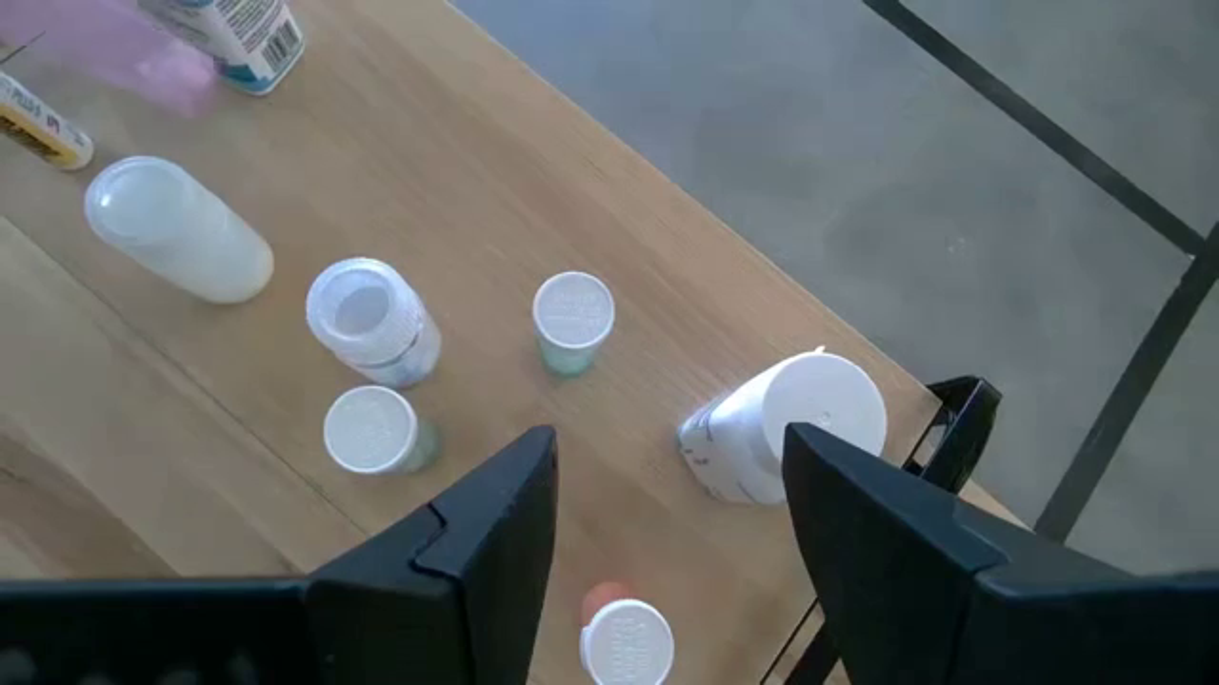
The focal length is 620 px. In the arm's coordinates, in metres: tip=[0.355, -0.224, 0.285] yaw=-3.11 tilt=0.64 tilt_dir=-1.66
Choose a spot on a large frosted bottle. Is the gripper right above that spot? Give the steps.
Large frosted bottle: at (174, 227)
Spot straight below the gripper: (616, 485)
Gap right in the picture ≈ -0.147 m
Gap up in the picture ≈ 0.076 m
Picture right, in the arm's axes = (cos(yaw), sin(yaw)) = (cos(-3.11), sin(-3.11)) = (-1.000, -0.032)
Picture up, in the arm's axes = (-sin(yaw), cos(yaw)) = (0.032, -1.000)
Move = gap right * picture right + gap up * picture up = -0.147 * (-1.000, -0.032) + 0.076 * (0.032, -1.000) = (0.149, -0.071) m
Target = tip + move = (0.355, -0.224) + (0.149, -0.071) = (0.504, -0.295) m
Length of the move = sqrt(0.149^2 + (-0.071)^2) = 0.165 m
Lined up (within 0.02 m)? 0.165 >= 0.02, so no
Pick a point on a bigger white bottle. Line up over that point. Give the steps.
Bigger white bottle: at (831, 396)
Spot straight below the gripper: (616, 485)
Gap right in the picture ≈ 0.057 m
Gap up in the picture ≈ 0.022 m
Picture right, in the arm's axes = (cos(yaw), sin(yaw)) = (cos(-3.11), sin(-3.11)) = (-1.000, -0.032)
Picture up, in the arm's axes = (-sin(yaw), cos(yaw)) = (0.032, -1.000)
Move = gap right * picture right + gap up * picture up = 0.057 * (-1.000, -0.032) + 0.022 * (0.032, -1.000) = (-0.056, -0.024) m
Target = tip + move = (0.355, -0.224) + (-0.056, -0.024) = (0.299, -0.248) m
Length of the move = sqrt((-0.056)^2 + (-0.024)^2) = 0.061 m
Lined up already (within 0.02 m)? 0.061 >= 0.02, so no
